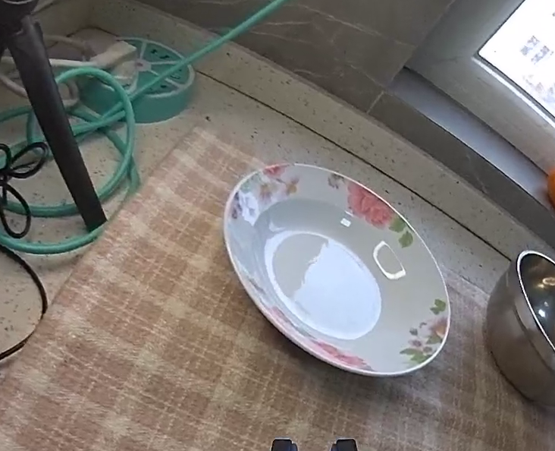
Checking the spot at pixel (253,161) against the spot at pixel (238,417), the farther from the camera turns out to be the spot at pixel (253,161).
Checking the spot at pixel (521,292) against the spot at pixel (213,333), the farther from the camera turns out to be the spot at pixel (521,292).
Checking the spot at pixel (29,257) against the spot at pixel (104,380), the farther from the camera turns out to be the spot at pixel (29,257).
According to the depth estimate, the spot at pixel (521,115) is 56.7 centimetres from the camera.
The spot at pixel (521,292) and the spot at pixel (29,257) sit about 36.1 centimetres from each other.
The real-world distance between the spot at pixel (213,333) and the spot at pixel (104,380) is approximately 7.3 centimetres.
